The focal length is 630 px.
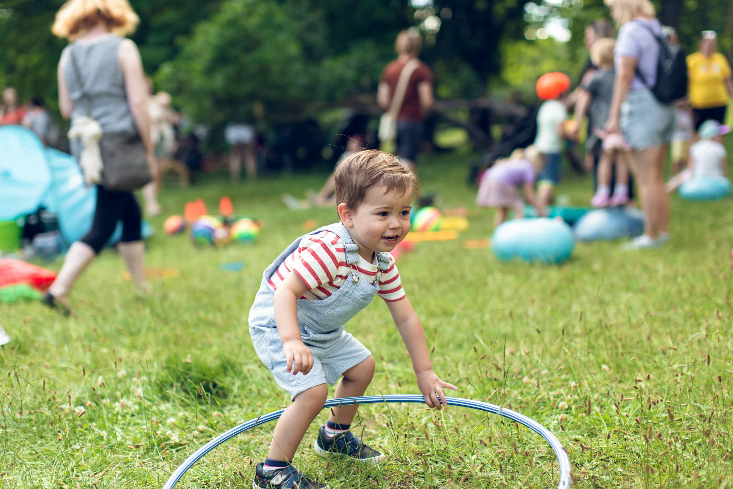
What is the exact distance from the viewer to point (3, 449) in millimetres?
2350

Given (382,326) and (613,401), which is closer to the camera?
(613,401)

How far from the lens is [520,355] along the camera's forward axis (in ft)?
9.47

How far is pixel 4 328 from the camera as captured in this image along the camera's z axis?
3.70 m

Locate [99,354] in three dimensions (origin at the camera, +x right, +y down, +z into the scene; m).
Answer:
(-1.40, 0.58, 3.31)

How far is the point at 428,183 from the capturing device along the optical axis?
555 inches

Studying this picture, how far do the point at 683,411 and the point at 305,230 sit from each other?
6.57 metres

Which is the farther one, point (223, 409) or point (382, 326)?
point (382, 326)

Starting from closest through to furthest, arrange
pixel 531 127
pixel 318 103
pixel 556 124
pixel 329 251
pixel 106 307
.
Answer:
pixel 329 251, pixel 106 307, pixel 556 124, pixel 531 127, pixel 318 103

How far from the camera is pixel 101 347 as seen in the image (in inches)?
133

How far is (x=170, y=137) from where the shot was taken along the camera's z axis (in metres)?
12.7

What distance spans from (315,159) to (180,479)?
16584 millimetres

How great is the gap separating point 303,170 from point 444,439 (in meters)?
16.3

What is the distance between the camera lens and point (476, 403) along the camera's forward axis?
210 centimetres

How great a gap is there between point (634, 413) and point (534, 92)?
23.9 meters

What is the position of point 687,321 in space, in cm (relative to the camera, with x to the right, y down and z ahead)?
(163, 39, 319)

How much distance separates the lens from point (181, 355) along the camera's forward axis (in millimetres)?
3010

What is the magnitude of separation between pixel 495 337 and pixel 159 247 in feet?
19.3

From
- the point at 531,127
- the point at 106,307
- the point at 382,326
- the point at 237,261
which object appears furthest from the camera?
the point at 531,127

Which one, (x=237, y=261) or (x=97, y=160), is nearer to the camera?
(x=97, y=160)

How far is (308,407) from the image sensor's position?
204 centimetres

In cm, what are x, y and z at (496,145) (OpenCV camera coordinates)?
(296, -226, 1434)

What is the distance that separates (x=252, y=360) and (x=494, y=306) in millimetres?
1491
